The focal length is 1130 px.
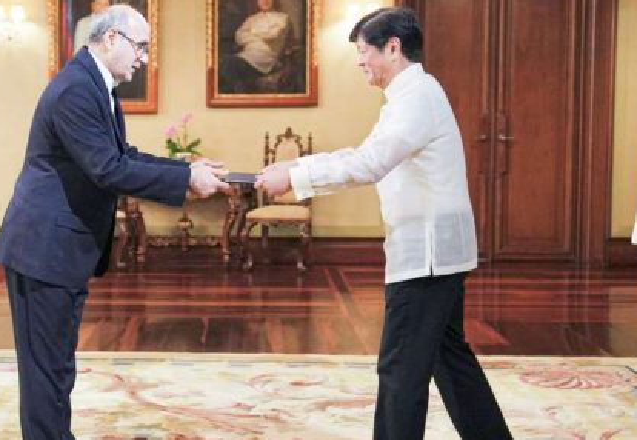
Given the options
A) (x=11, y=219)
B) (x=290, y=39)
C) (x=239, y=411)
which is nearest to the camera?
(x=11, y=219)

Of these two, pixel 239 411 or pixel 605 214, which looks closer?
pixel 239 411

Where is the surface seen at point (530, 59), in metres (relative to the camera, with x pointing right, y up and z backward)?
(1.77, 1.35, -9.61)

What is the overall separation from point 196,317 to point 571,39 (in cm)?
457

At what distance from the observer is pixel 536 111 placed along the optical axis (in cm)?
965

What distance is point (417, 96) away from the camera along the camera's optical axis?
125 inches

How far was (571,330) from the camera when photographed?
21.4ft

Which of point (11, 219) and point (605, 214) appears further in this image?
point (605, 214)

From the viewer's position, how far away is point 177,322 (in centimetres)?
649

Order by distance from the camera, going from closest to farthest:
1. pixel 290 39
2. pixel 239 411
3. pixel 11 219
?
pixel 11 219, pixel 239 411, pixel 290 39

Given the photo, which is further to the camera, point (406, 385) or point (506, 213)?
point (506, 213)

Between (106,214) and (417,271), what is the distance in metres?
0.92

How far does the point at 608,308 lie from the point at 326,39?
133 inches

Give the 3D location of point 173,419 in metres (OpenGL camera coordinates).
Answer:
(-0.57, -0.78, -4.40)

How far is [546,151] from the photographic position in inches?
381

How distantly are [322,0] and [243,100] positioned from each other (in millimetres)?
1045

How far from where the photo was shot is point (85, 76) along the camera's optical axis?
10.5ft

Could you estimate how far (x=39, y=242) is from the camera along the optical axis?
316cm

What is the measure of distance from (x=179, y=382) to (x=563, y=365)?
1.84 meters

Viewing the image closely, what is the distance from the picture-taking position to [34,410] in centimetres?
324

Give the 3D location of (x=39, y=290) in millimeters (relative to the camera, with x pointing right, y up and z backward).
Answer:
(-801, -201, -3214)

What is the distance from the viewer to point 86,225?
3232 mm

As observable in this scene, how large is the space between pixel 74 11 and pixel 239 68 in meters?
1.45
